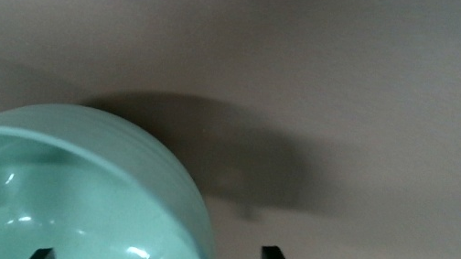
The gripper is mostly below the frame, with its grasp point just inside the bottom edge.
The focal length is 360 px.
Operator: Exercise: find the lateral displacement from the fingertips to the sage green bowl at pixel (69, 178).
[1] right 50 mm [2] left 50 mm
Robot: 2
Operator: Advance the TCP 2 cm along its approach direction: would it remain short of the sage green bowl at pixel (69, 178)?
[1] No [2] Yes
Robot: 2
